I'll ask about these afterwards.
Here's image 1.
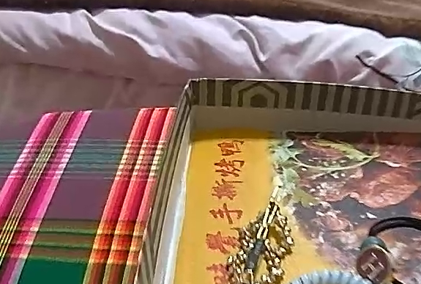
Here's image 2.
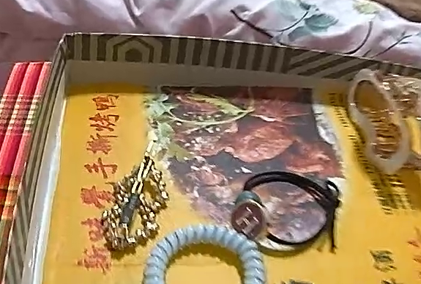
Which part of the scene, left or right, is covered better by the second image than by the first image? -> right
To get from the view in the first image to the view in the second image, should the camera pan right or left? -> right
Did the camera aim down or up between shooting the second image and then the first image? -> up
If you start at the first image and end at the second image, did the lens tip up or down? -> down
